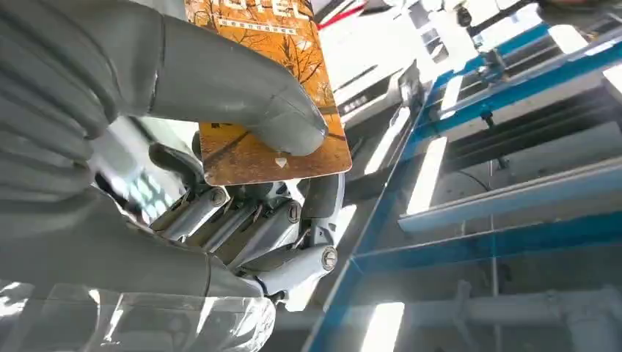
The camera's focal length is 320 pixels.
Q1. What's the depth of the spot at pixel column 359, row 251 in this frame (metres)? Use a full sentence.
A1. The z-distance from the camera to the spot at pixel column 359, row 251 is 2.766 metres.

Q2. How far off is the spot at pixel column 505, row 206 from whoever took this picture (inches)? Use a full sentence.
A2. The depth of the spot at pixel column 505, row 206 is 90.4 inches.

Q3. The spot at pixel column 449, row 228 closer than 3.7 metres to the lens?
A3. Yep

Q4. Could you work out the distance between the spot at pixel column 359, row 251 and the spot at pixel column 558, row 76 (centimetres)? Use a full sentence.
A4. The spot at pixel column 359, row 251 and the spot at pixel column 558, row 76 are 265.3 centimetres apart.

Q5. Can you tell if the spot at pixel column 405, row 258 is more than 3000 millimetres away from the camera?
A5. Nope

